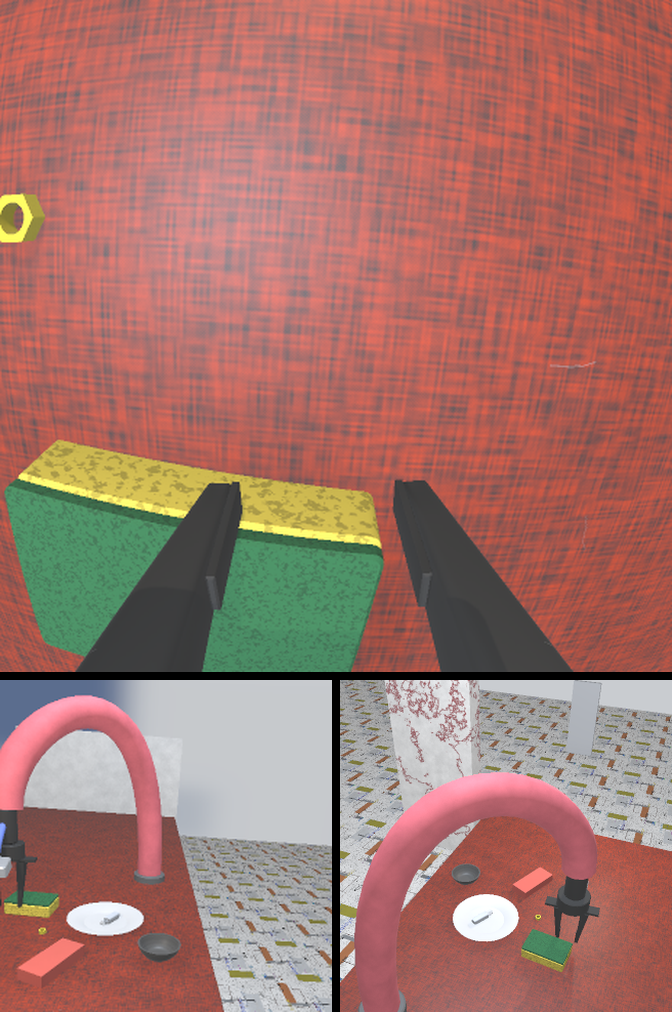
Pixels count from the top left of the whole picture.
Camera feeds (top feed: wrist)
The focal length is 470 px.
alignment offset from the gripper's centerline to the nut: Left: 86 millimeters; up: 68 millimeters.
the nut distance from lens: 106 millimeters.
